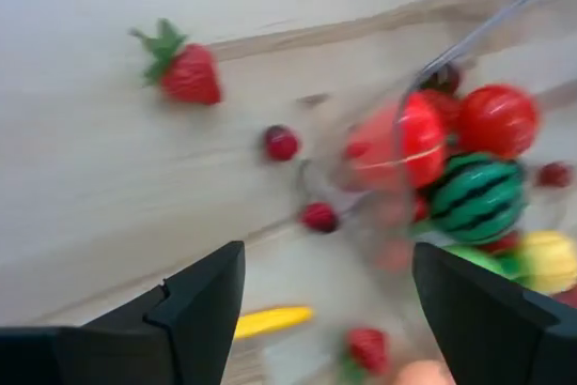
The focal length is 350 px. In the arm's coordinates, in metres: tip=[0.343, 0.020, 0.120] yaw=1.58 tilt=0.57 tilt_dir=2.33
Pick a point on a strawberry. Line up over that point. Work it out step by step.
Strawberry: pixel (183, 71)
Spot straight below the gripper: (237, 231)
Offset right in the picture ≈ -0.036 m
Offset up in the picture ≈ 0.084 m
Picture right, in the arm's axes = (cos(yaw), sin(yaw)) = (cos(1.58), sin(1.58)) = (-0.009, 1.000)
Picture up, in the arm's axes = (-sin(yaw), cos(yaw)) = (-1.000, -0.009)
Move = offset right × picture right + offset up × picture up = -0.036 × (-0.009, 1.000) + 0.084 × (-1.000, -0.009) = (-0.084, -0.037) m
Target = tip + move = (0.343, 0.020) + (-0.084, -0.037) = (0.259, -0.017) m
Length of the move = √((-0.084)² + (-0.037)²) = 0.092 m
Lined up already (within 0.02 m)? 0.092 ≥ 0.02, so no
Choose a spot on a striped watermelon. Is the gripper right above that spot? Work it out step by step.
Striped watermelon: pixel (478, 202)
Spot straight below the gripper: (237, 231)
Offset right in the picture ≈ 0.129 m
Offset up in the picture ≈ 0.017 m
Picture right, in the arm's axes = (cos(yaw), sin(yaw)) = (cos(1.58), sin(1.58)) = (-0.009, 1.000)
Picture up, in the arm's axes = (-sin(yaw), cos(yaw)) = (-1.000, -0.009)
Move = offset right × picture right + offset up × picture up = 0.129 × (-0.009, 1.000) + 0.017 × (-1.000, -0.009) = (-0.018, 0.129) m
Target = tip + move = (0.343, 0.020) + (-0.018, 0.129) = (0.325, 0.149) m
Length of the move = √((-0.018)² + 0.129²) = 0.130 m
Lined up (within 0.02 m)? 0.130 ≥ 0.02, so no
